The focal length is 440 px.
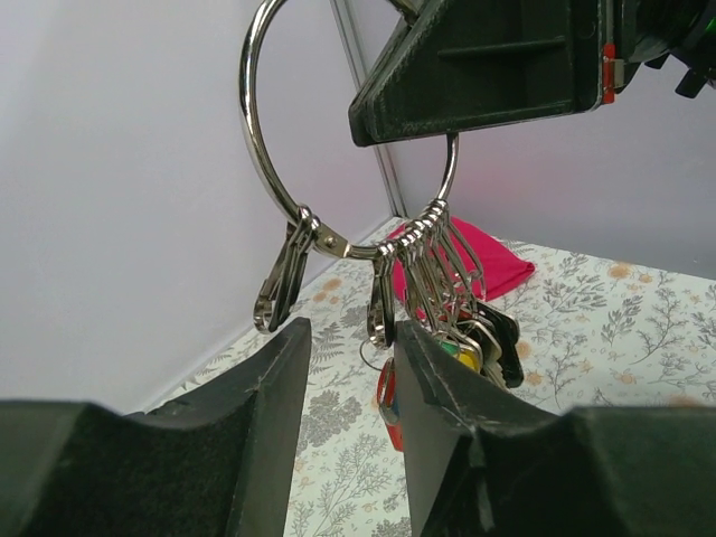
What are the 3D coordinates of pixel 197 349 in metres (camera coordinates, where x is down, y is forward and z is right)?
(0.142, 0.825, -0.311)

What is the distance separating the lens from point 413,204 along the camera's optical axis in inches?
41.31

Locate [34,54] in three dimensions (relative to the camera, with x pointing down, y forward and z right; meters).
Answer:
(-0.290, 0.566, -0.430)

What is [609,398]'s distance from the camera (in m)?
0.518

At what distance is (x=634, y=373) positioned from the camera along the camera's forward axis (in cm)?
53.5

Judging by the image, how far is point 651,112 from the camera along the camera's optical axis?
23.52 inches

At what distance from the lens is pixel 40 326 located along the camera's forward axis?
64.4cm

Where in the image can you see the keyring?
(260, 168)

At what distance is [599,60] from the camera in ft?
0.481

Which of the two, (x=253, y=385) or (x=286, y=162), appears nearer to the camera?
(x=253, y=385)

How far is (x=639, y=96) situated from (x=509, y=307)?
1.140 feet

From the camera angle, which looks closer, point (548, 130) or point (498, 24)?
point (498, 24)

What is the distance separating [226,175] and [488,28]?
2.308 feet

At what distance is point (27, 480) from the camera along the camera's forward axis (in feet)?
0.099

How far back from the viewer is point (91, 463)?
36 millimetres

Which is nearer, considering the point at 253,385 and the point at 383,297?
the point at 253,385

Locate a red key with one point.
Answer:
(388,406)

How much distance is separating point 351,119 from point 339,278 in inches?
30.63

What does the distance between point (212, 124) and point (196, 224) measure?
0.173 meters
